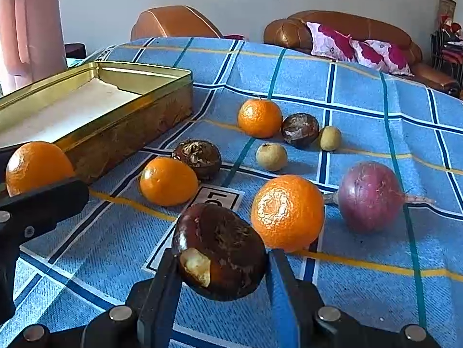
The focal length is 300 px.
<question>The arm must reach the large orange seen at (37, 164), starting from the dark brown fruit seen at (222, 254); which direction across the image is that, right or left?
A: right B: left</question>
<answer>B</answer>
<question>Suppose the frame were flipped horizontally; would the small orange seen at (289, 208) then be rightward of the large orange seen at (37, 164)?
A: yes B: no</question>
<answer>B</answer>
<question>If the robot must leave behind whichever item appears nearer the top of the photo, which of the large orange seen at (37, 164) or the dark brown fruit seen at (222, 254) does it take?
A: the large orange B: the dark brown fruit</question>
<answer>B</answer>
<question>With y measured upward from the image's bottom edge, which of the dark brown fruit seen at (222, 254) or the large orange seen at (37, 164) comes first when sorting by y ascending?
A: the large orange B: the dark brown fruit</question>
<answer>B</answer>
